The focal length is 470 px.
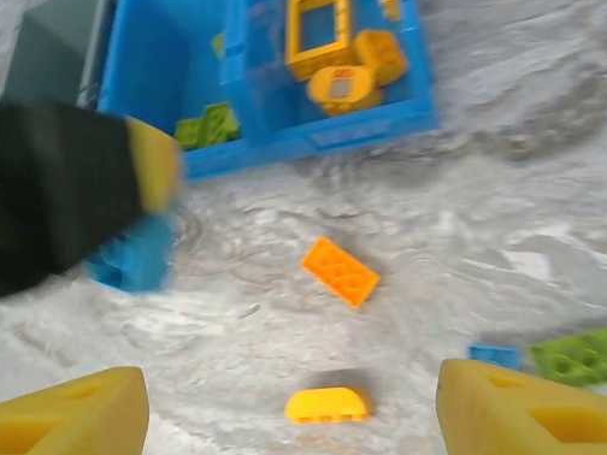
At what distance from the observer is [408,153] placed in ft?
1.388

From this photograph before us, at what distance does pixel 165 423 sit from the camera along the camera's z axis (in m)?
0.438

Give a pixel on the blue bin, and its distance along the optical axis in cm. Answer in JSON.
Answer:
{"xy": [296, 145], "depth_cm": 41.8}

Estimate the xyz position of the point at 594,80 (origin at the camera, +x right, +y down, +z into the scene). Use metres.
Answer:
(0.234, -0.119, 0.379)

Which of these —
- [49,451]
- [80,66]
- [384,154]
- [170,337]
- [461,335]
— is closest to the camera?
[49,451]

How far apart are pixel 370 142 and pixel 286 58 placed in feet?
0.454

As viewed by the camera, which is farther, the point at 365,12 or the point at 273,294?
the point at 365,12

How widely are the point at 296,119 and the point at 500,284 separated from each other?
247 mm

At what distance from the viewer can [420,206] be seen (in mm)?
405

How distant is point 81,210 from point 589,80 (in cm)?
39.8

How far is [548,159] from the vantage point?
1.229 ft

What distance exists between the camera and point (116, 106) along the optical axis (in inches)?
17.74

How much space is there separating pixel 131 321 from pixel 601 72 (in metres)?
0.488

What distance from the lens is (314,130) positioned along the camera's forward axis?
40.4cm

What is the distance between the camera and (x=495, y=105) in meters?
0.405

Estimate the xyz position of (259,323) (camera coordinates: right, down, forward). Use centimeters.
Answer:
(-4.0, 8.7, 43.1)

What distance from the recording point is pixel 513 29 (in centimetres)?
42.0

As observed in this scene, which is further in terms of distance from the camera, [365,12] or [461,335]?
[365,12]
